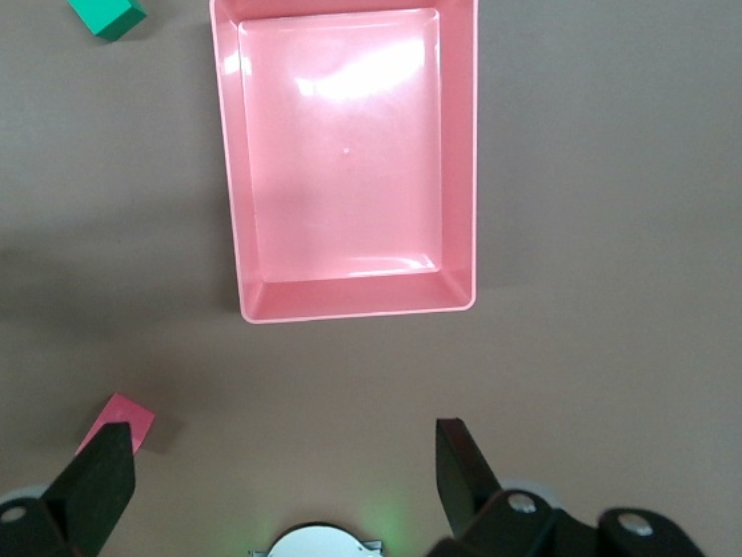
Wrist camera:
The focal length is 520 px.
**Measure the gap from the fingertips to the pink bin at (343, 303).**
39.7 cm.

